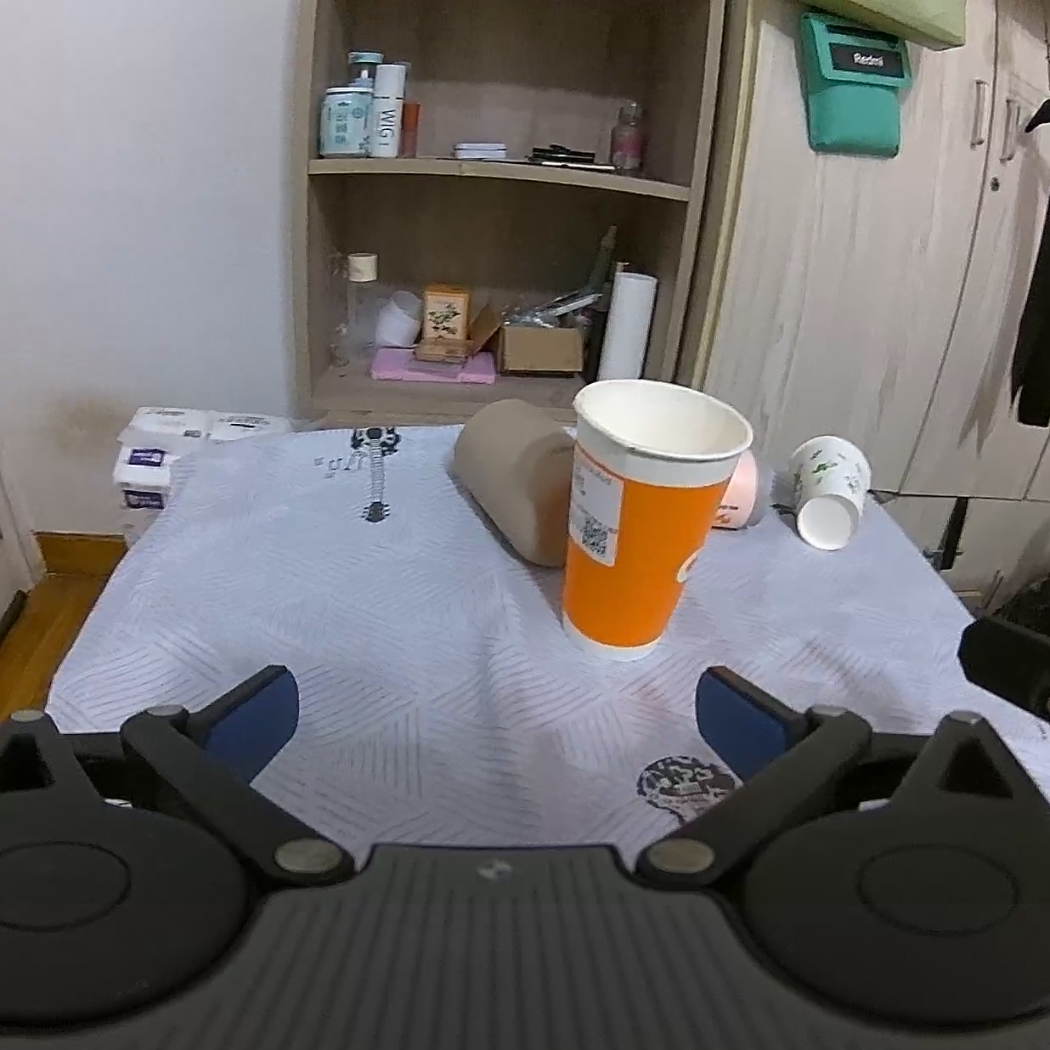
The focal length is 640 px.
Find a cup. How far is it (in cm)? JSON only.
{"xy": [654, 458], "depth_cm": 25.5}
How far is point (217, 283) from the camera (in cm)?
102.6
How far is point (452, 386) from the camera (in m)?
0.862
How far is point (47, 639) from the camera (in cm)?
117.6
